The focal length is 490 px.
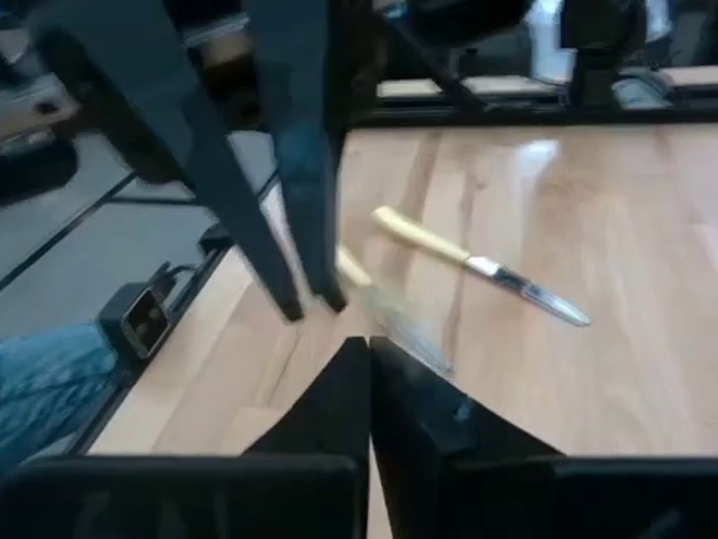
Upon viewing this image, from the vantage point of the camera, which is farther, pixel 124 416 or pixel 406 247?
pixel 406 247

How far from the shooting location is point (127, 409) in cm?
33.2

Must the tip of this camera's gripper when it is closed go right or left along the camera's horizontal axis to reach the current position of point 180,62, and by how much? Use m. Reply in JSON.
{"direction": "left", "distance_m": 0.040}

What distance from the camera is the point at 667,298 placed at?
37.0 cm

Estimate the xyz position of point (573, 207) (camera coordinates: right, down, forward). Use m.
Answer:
(0.202, -0.059, 0.474)

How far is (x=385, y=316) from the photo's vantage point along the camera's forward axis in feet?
1.255

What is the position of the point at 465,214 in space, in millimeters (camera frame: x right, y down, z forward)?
(103, -53, 481)

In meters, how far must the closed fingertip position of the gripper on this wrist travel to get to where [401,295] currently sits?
0.292

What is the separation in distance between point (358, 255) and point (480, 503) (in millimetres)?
401

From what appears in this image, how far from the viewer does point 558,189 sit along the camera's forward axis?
1.640 feet

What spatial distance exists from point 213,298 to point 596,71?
502 mm

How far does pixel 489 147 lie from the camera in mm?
585

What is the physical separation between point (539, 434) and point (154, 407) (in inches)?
10.02

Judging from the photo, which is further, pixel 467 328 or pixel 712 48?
pixel 712 48

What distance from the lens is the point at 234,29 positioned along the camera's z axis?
0.108 m

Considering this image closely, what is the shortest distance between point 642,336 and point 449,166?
0.934ft

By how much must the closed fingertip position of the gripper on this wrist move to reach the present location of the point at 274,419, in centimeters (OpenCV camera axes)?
(-5.8, 8.1, 20.7)

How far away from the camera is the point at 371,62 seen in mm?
129

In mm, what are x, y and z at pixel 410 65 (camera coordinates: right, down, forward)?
(63, -255, 610)

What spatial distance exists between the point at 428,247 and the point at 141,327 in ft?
0.833

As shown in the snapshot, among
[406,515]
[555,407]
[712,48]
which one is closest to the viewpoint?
[406,515]

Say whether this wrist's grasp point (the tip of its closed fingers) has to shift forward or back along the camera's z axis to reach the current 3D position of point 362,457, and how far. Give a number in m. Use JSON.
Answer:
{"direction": "back", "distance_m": 0.050}

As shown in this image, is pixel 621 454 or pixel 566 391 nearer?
pixel 621 454

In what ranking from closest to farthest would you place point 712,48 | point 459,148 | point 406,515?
1. point 406,515
2. point 459,148
3. point 712,48

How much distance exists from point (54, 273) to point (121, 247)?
0.286 m

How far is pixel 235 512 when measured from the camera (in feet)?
0.113

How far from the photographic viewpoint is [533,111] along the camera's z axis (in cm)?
60.8
